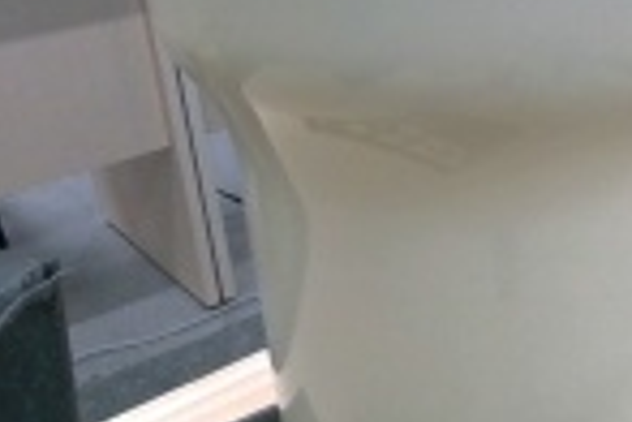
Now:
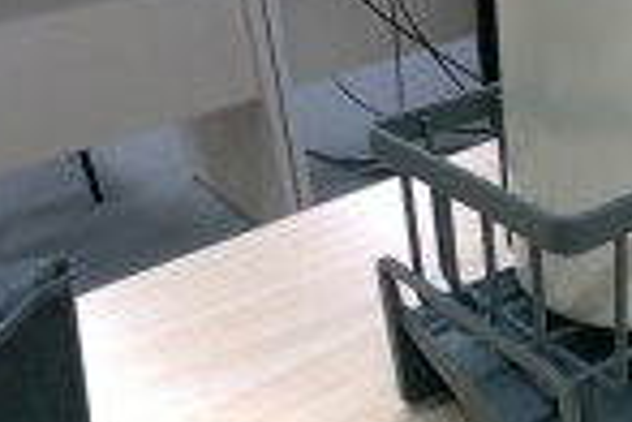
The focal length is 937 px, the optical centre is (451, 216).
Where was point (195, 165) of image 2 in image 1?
[108, 210]
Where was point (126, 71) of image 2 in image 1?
[20, 120]
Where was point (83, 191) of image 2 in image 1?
out of view
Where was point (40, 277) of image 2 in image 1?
on the gripper
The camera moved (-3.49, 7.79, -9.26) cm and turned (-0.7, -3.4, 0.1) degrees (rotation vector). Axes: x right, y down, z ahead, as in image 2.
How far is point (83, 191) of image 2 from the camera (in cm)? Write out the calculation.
Match in image 1: out of view, so can't triangulate
Estimated depth ≈ 224.9 cm
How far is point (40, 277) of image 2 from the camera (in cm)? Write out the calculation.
Match in image 1: it moves with the camera, so can't triangulate
Estimated depth ≈ 8.8 cm
